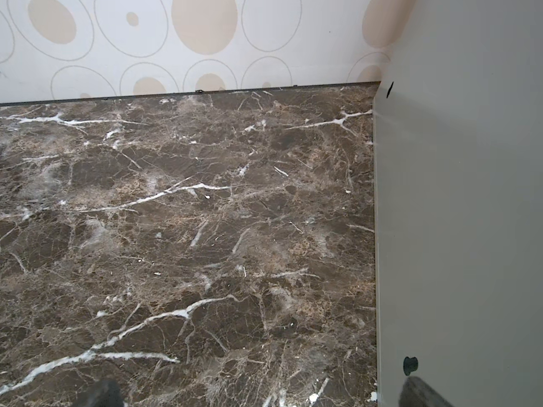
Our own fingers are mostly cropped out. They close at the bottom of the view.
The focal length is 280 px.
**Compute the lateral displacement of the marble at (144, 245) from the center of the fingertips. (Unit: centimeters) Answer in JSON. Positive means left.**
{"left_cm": 13.9}

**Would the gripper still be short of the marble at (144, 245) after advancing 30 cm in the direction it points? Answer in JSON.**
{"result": false}

